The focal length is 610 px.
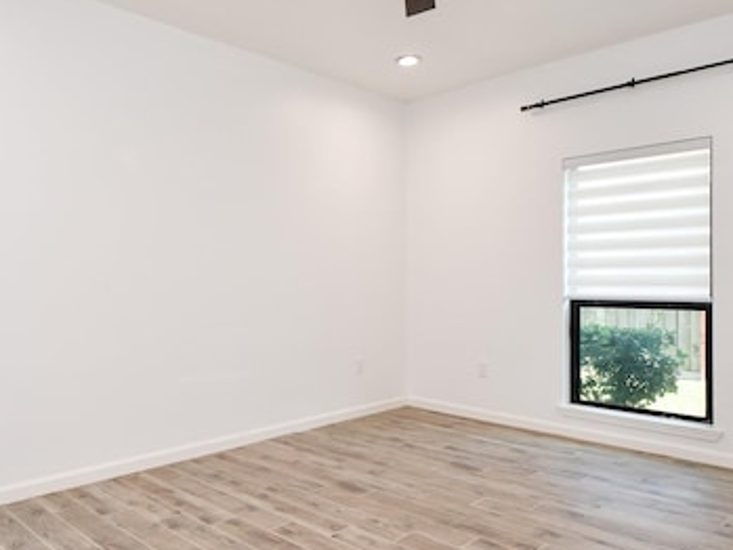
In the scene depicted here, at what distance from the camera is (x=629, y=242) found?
4.56 m

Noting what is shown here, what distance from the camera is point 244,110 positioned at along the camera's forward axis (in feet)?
13.9

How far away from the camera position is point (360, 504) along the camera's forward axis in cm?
318

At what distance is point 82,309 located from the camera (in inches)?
130

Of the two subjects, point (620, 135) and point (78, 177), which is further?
point (620, 135)

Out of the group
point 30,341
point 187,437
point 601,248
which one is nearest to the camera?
point 30,341

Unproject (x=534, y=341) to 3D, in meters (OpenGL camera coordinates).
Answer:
(1.25, -0.51, -4.91)

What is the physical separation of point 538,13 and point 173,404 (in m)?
3.33

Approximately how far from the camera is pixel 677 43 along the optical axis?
428cm

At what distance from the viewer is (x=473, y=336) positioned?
5.23m

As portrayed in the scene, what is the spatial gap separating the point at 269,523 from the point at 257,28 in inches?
117

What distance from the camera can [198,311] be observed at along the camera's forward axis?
12.9ft

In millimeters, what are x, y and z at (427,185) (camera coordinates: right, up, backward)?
(501, 794, -5514)

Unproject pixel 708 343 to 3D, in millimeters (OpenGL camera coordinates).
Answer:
(2135, -435, -4221)

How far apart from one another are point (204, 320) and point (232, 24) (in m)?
1.93

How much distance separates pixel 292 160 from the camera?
462cm

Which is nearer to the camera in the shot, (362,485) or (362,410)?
(362,485)

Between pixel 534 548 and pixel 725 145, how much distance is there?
9.30 feet

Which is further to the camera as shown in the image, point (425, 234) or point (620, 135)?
point (425, 234)

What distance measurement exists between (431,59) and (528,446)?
2863 millimetres

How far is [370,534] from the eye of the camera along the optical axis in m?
2.82

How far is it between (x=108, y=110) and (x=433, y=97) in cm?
302

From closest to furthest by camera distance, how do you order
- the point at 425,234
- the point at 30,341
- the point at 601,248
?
the point at 30,341 → the point at 601,248 → the point at 425,234
